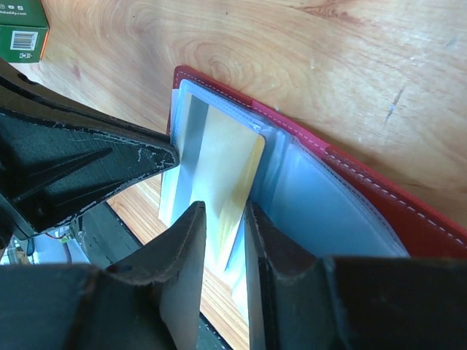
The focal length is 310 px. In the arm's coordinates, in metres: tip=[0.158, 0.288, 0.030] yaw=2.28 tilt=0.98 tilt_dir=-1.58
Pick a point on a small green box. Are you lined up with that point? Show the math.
Small green box: pixel (8, 22)
Going straight down, the gripper lands at: (223, 206)
Gap right in the picture ≈ -0.275 m
Gap up in the picture ≈ 0.115 m
Picture right, in the arm's axes = (cos(yaw), sin(yaw)) = (cos(2.28), sin(2.28)) = (-0.651, 0.759)
Picture up, in the arm's axes = (-sin(yaw), cos(yaw)) = (-0.759, -0.651)
Move = gap right × picture right + gap up × picture up = -0.275 × (-0.651, 0.759) + 0.115 × (-0.759, -0.651) = (0.092, -0.284) m
Target = tip + move = (0.158, 0.288) + (0.092, -0.284) = (0.250, 0.004) m
Distance to move = √(0.092² + (-0.284)²) = 0.299 m
Lined up (within 0.02 m)? 0.299 ≥ 0.02, so no
